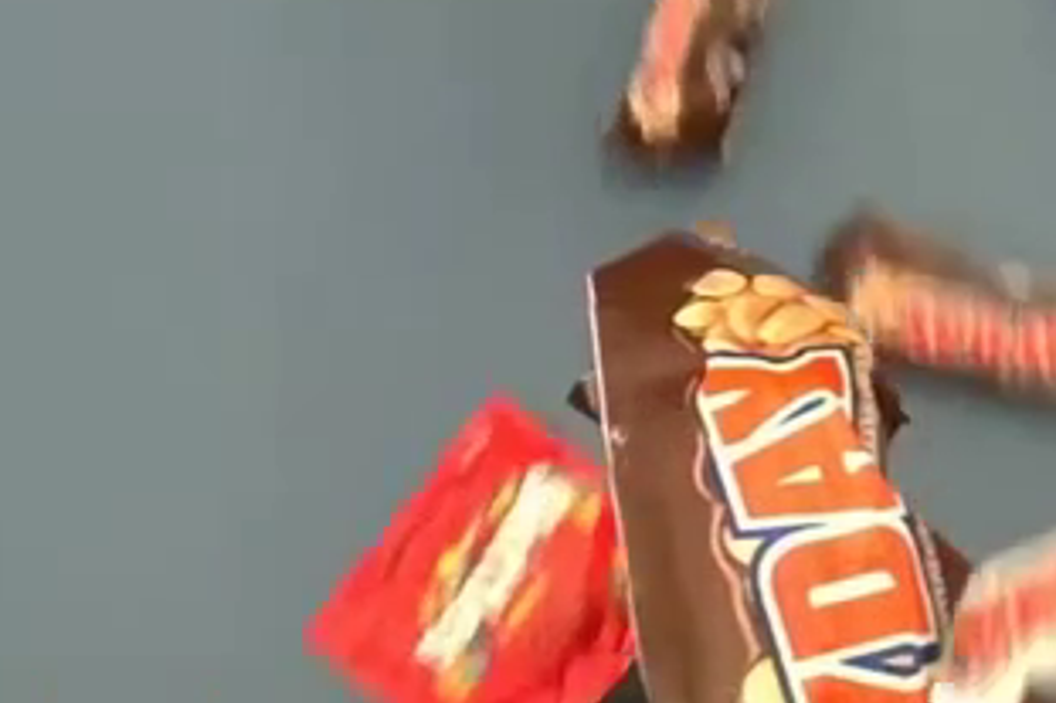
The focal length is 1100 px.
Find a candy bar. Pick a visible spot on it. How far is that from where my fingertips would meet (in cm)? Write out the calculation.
Where the fingertips would meet: at (769, 700), depth: about 10.9 cm
Candy bar: at (779, 555), depth: about 8.3 cm
Ahead = object depth - fingertip depth = 8.3 - 10.9 = -2.6 cm
Right of the fingertips: about -0.2 cm
Down from the fingertips: about -1.5 cm
Straight-line distance = sqrt(ahead^2 + right^2 + down^2) = sqrt((-2.6)^2 + (-0.2)^2 + (-1.5)^2) = 3.0 cm
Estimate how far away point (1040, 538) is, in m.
0.278
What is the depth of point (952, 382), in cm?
29.5
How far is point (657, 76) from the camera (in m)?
0.315
